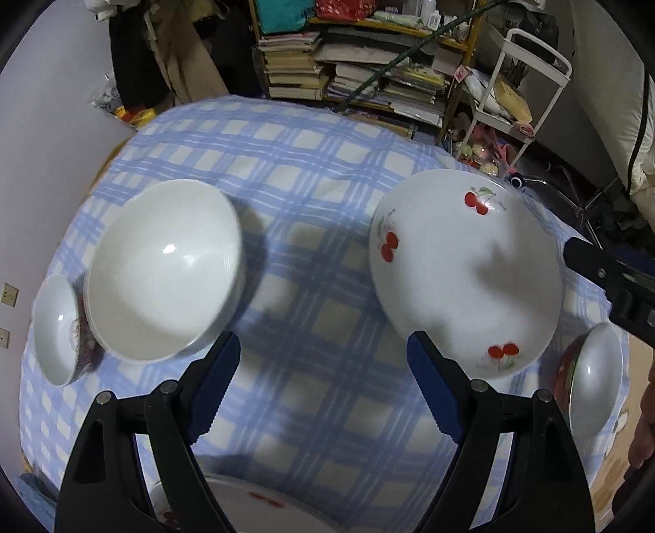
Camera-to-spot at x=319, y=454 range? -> 0.148 m
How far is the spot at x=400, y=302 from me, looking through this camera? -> 0.183 m
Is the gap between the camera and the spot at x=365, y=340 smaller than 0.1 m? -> nope
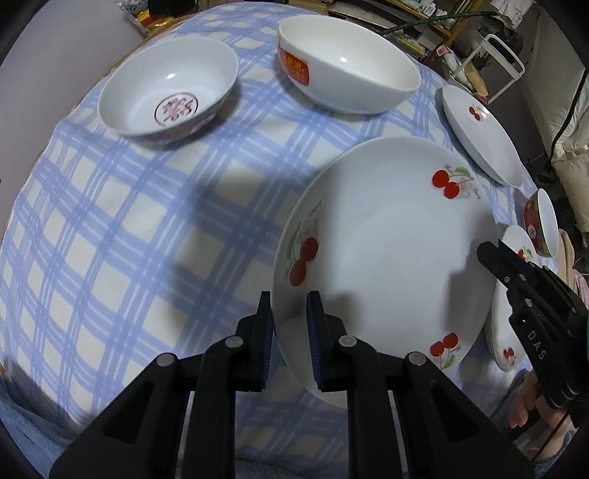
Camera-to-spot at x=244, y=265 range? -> 0.152 m
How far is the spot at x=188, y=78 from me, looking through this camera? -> 0.153 m
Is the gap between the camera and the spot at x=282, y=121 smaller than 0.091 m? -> nope
